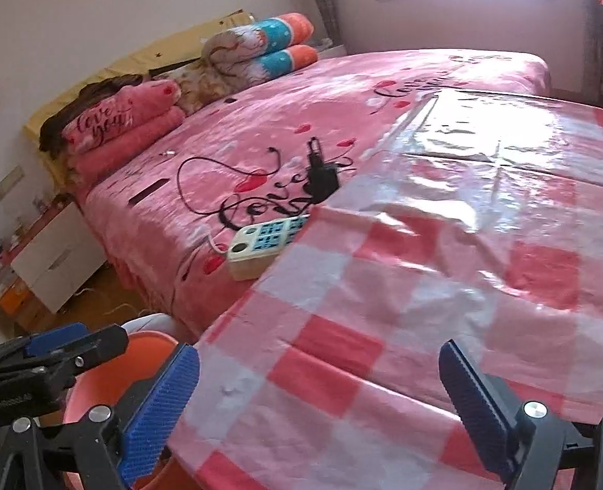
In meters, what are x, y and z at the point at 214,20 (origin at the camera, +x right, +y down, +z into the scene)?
(-0.701, -1.731, 1.960)

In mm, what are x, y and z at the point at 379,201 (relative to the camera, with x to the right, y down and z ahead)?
(70, -39, 283)

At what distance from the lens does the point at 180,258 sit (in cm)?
53.2

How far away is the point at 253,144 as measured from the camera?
865 millimetres

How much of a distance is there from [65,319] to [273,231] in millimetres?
1576

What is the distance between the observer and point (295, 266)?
0.837 feet

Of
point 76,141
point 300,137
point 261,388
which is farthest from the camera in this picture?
point 76,141

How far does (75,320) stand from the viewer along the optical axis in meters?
1.29

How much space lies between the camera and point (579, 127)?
0.28 m

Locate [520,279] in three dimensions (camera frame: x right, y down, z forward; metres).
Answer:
(0.144, 0.021, 0.174)

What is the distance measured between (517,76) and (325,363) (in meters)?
1.10

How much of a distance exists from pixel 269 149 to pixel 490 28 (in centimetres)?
228.0

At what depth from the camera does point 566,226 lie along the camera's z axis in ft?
0.61

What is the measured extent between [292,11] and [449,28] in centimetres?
141.8

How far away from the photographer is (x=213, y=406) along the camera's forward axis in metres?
0.18

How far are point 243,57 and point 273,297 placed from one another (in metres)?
1.87

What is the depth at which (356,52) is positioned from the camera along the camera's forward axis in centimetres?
259.5

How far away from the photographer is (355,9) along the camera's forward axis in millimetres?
2311

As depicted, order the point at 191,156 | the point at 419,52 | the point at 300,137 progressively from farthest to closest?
the point at 419,52
the point at 191,156
the point at 300,137

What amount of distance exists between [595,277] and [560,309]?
0.148ft

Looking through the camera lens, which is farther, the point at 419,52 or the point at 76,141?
the point at 419,52

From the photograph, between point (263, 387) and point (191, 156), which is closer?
point (263, 387)

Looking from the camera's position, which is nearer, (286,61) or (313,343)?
(313,343)
